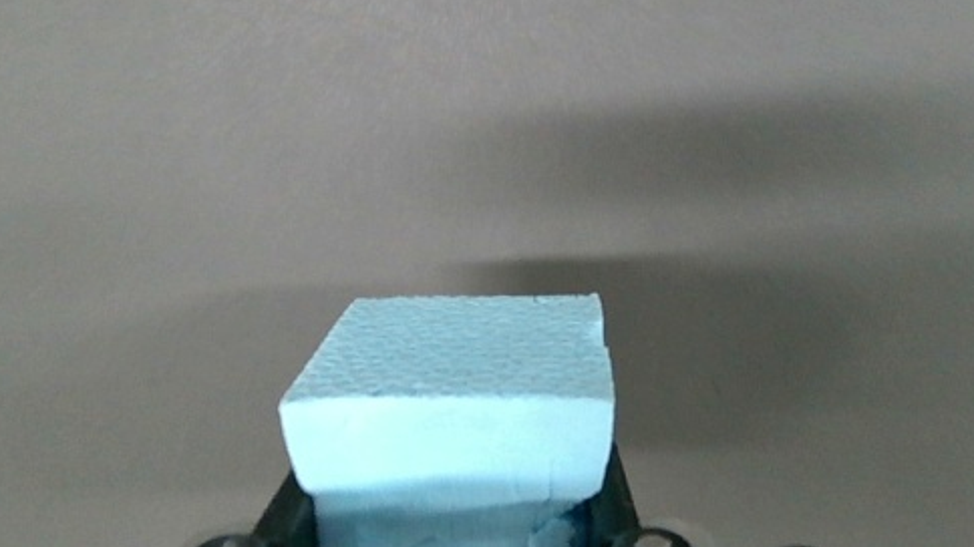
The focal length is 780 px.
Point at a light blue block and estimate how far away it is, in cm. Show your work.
Pixel: (449, 419)
Endpoints: (315, 498), (591, 495)
Apparent size = sqrt((591 - 315)**2 + (498 - 495)**2) = 276 px
Real size ~ 4.7 cm
Depth = focal length * real size / apparent size = 780 * 4.7 / 276 = 13.3 cm
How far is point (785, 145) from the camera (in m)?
0.248
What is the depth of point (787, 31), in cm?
24.0
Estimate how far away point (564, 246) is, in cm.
26.0
